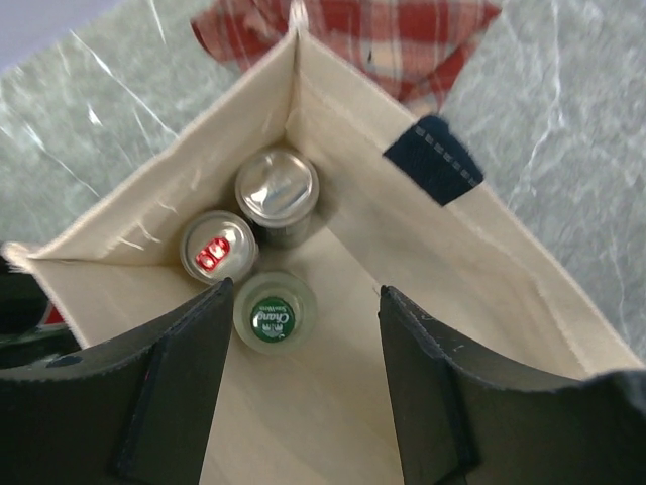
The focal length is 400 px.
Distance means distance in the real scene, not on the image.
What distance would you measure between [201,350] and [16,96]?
0.433m

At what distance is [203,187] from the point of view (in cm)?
21.6

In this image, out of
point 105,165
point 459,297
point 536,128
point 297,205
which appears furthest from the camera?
point 536,128

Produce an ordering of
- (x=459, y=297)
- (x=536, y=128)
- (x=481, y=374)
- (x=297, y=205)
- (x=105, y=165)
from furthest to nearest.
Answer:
(x=536, y=128) → (x=105, y=165) → (x=459, y=297) → (x=297, y=205) → (x=481, y=374)

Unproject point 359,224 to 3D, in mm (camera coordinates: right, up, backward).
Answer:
(33, 17, -341)

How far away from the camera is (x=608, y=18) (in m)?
0.466

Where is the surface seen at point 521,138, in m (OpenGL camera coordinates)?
(0.226, 0.120, -0.444)

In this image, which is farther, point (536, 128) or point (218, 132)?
point (536, 128)

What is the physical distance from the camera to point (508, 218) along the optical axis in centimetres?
16.6

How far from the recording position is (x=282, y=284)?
0.913 feet

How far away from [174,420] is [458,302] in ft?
0.827

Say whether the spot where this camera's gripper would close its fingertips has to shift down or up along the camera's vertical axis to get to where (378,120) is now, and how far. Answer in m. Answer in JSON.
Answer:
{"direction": "up", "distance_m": 0.071}

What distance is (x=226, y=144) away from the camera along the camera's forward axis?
0.182 meters

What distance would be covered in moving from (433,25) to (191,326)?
417 mm

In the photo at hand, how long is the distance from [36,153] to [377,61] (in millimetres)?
353

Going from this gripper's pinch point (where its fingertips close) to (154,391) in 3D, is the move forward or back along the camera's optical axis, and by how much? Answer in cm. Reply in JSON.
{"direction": "back", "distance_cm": 6.8}

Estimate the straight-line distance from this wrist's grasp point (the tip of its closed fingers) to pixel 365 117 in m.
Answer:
0.082

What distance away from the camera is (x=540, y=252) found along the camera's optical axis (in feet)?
0.563

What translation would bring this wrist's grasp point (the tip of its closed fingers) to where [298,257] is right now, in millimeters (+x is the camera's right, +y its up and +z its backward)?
(-18, 5, -258)

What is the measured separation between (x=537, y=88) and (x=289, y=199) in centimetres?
36.1

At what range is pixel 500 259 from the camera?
198mm

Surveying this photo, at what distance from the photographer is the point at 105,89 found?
404 mm

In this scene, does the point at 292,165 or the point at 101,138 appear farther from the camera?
the point at 101,138

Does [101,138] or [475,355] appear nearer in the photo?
[475,355]

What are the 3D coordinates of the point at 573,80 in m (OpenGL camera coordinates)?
(0.294, 0.192, -0.456)

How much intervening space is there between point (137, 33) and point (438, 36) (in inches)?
12.37

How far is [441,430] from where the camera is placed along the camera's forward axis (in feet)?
0.234
